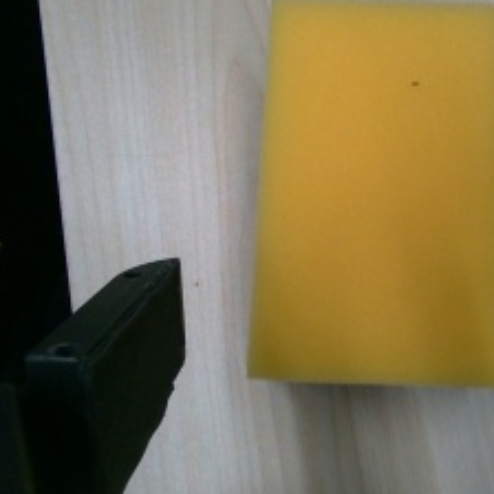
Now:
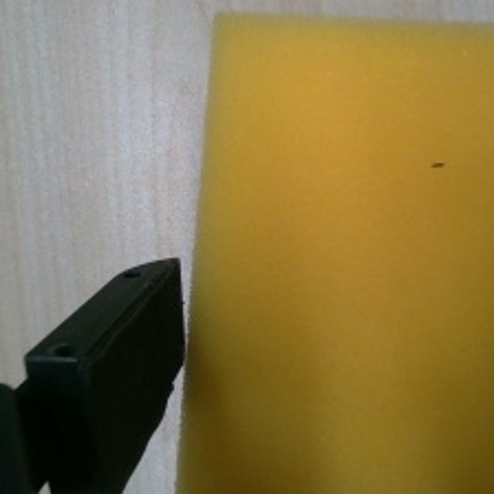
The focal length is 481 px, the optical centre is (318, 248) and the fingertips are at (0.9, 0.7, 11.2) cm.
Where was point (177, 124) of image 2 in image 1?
[229, 97]
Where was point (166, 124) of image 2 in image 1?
[221, 98]
